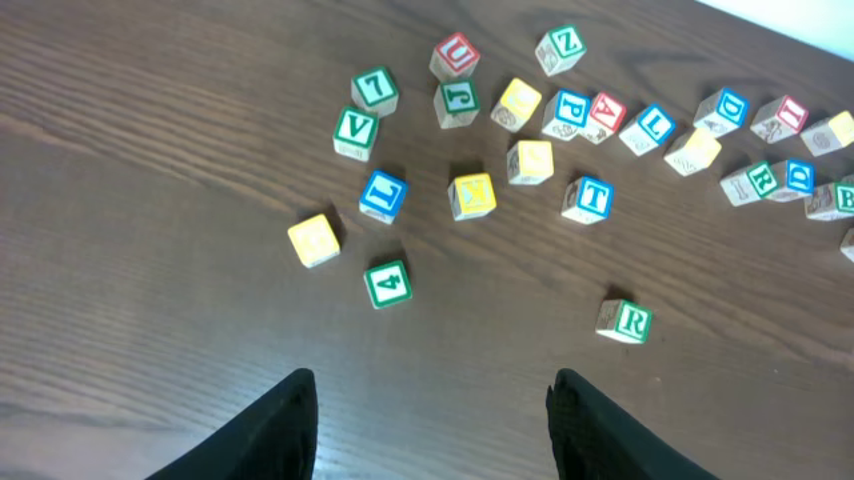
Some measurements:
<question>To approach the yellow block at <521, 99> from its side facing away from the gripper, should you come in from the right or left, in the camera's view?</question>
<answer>Right.</answer>
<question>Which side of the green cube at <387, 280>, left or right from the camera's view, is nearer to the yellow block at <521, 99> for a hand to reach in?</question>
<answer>Right.</answer>
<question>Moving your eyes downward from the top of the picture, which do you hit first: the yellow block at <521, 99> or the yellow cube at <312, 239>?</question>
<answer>The yellow block.</answer>
